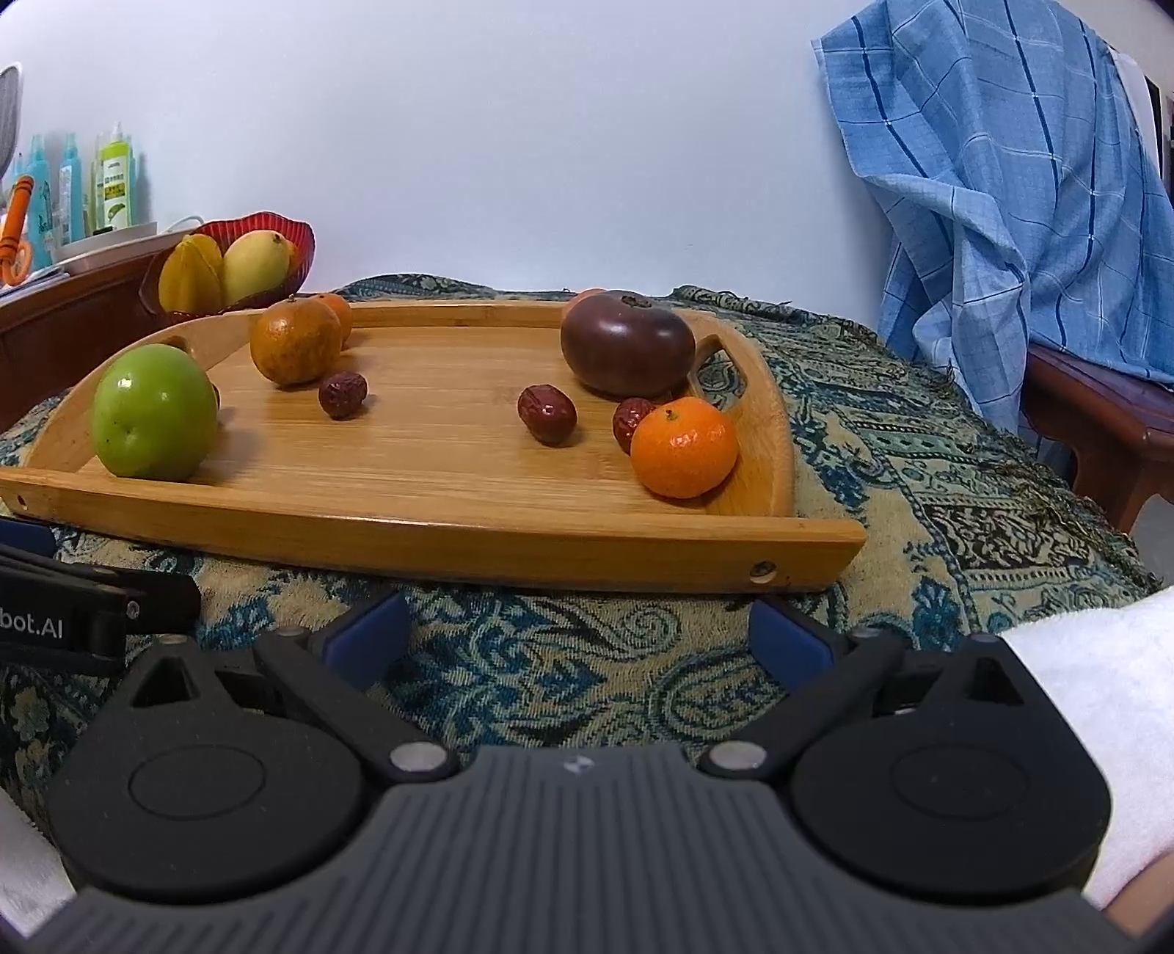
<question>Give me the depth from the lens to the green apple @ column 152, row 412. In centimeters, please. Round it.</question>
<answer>Its depth is about 15 cm.</answer>
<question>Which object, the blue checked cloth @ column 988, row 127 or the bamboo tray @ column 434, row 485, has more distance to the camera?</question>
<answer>I'd go with the blue checked cloth.</answer>
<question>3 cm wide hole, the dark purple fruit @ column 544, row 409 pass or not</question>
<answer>yes</answer>
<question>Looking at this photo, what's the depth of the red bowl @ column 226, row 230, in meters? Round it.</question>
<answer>The depth is 0.54 m.</answer>
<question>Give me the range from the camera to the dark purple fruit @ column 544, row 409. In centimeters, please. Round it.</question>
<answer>21 cm, roughly.</answer>
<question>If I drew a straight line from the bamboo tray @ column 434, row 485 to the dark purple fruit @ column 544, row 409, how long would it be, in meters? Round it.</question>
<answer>Close to 0.05 m.</answer>
